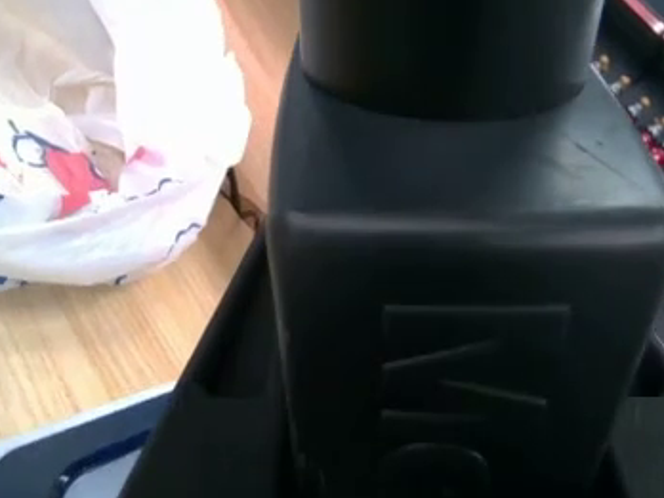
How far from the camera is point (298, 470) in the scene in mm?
72

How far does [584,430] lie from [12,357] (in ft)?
0.739

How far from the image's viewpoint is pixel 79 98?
403 millimetres

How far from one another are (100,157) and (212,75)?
82 mm

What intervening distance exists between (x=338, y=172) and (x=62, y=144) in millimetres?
343

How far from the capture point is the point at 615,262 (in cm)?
5.4

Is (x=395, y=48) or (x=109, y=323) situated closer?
(x=395, y=48)

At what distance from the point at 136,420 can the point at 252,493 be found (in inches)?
4.19

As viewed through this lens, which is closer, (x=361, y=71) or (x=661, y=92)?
(x=361, y=71)

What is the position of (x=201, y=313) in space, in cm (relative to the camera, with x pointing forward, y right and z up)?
(35.5, -7.3, -3.6)

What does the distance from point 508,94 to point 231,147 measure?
0.299 meters

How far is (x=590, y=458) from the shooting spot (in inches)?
2.72

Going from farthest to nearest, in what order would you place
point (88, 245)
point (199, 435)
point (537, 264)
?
1. point (88, 245)
2. point (199, 435)
3. point (537, 264)

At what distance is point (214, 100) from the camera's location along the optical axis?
1.206ft

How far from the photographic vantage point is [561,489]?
0.235ft

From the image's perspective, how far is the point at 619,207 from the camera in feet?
0.176

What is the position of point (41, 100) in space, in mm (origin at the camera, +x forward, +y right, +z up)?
(377, -172, 88)

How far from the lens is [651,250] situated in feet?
0.174

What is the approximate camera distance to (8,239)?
214 millimetres

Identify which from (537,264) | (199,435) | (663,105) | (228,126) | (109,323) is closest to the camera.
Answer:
(537,264)

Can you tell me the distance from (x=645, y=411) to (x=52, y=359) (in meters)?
0.231

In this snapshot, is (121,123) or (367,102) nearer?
(367,102)

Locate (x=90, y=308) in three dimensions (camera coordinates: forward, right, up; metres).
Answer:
(0.288, -0.109, -0.027)
